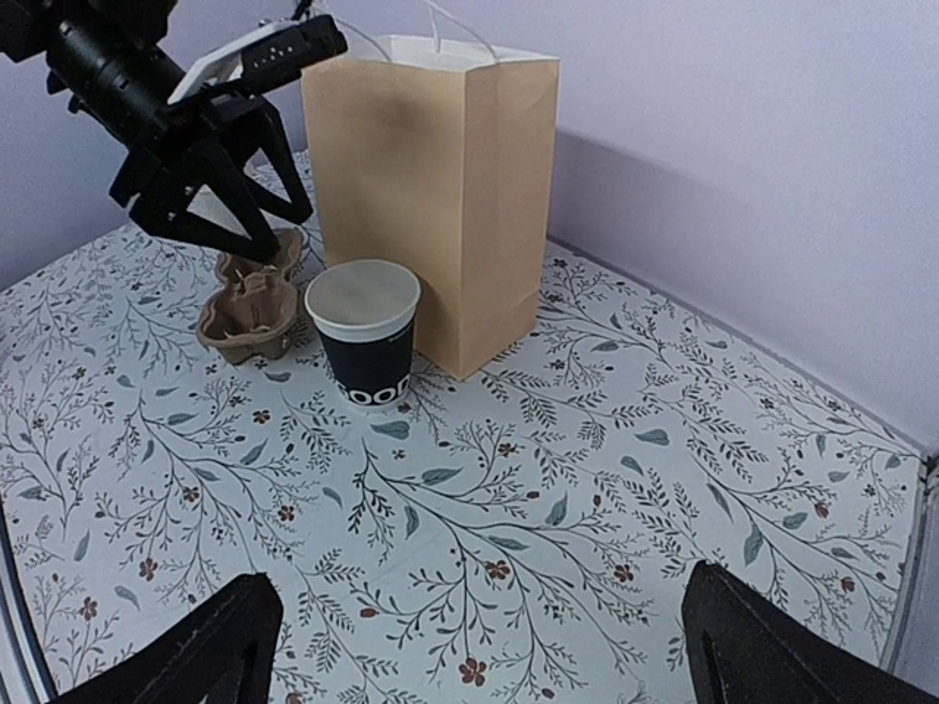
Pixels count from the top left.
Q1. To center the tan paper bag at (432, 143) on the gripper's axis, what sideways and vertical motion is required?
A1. 2.7 cm left, then 7.7 cm up.

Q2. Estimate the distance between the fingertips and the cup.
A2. 33.1 cm.

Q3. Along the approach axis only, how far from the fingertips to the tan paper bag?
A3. 29.1 cm.

